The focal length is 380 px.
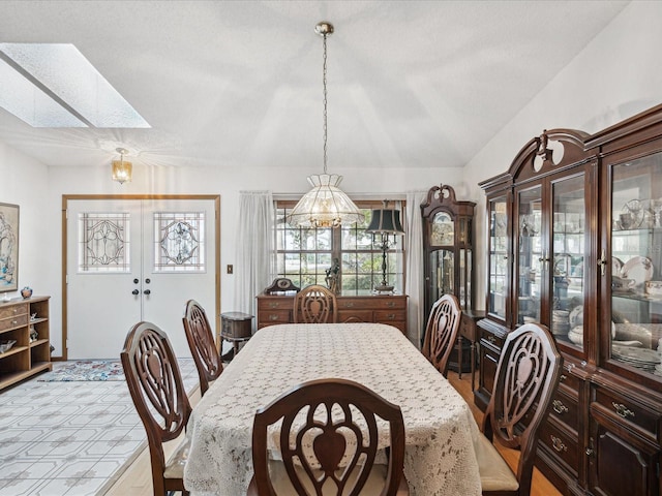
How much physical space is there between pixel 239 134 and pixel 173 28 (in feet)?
4.83

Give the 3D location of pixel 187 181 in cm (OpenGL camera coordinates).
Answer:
(-174, 81, -457)

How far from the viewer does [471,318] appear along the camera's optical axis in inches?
136

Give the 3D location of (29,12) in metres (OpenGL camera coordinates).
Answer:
(-1.81, 1.41, -2.26)

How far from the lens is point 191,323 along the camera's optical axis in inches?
85.7

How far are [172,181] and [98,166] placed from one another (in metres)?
0.89

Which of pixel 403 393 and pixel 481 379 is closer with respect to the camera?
pixel 403 393

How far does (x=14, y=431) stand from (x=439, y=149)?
4503mm

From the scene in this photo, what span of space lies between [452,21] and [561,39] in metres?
0.77

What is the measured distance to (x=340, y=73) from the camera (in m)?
2.90

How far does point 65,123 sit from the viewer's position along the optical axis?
362 cm

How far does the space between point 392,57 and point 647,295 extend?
82.5 inches

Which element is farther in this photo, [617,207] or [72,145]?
[72,145]

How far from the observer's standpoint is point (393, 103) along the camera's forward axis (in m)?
3.33

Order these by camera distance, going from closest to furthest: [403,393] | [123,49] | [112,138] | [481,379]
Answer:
[403,393]
[123,49]
[481,379]
[112,138]

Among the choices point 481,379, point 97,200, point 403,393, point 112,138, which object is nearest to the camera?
point 403,393

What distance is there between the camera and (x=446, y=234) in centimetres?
421

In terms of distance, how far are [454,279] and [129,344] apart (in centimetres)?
336

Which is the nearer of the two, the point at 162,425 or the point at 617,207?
the point at 617,207

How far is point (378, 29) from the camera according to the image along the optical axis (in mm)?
2393

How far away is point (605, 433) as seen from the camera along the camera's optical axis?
179 centimetres

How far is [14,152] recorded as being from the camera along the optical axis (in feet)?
13.1

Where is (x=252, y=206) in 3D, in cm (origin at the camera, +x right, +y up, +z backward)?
(-93, 50, -448)
